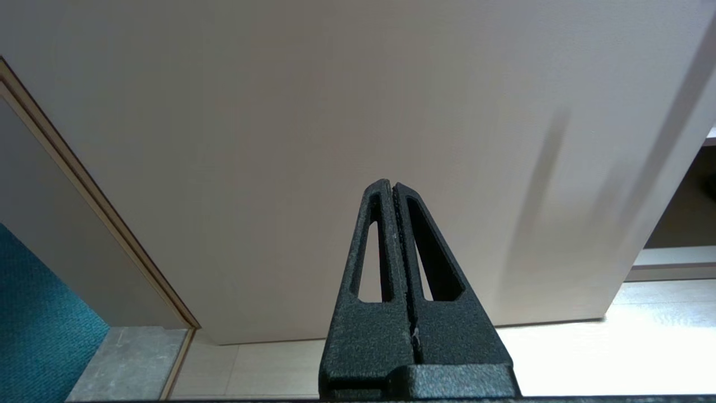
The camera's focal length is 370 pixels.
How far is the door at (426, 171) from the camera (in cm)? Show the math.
Real span ≈ 94.1 cm
Endpoints: (88, 171), (685, 171)
Span in pixels = 685 - 88 = 597 px
Distance from the camera = focal length · real span / span in pixels = 370 · 94.1 / 597 = 58.3 cm
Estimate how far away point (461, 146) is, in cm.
54.2
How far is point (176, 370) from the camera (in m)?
0.86
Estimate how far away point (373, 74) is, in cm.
47.4
